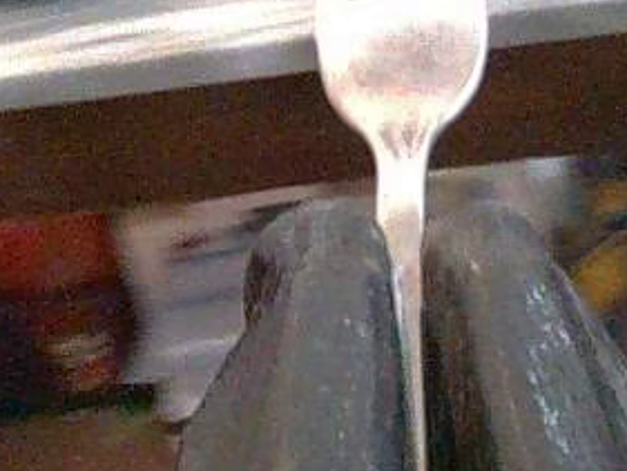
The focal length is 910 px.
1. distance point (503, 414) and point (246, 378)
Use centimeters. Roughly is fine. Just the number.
2
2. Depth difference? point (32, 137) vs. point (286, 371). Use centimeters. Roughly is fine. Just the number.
30
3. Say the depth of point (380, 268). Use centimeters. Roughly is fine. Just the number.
8
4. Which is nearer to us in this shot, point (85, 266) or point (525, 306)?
point (525, 306)
